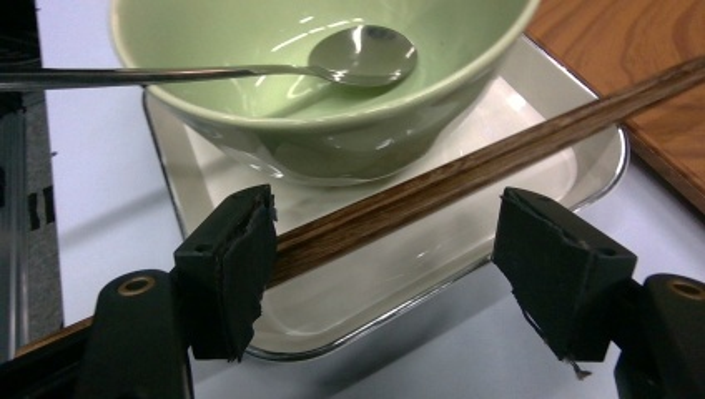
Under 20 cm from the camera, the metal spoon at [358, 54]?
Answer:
Yes
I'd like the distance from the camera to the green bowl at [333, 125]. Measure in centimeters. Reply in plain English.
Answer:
About 7.4 cm.
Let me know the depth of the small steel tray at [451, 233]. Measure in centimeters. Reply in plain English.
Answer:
12.8 cm or so.
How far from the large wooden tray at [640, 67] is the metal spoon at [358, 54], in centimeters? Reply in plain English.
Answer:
I'd say 11.9 cm.
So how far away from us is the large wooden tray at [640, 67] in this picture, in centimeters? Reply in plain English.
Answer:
It's roughly 15.0 cm from the lens.
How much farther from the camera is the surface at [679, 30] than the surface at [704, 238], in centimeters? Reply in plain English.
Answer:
Roughly 3.6 cm farther from the camera.
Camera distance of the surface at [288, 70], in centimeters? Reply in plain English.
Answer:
11.9 cm from the camera.
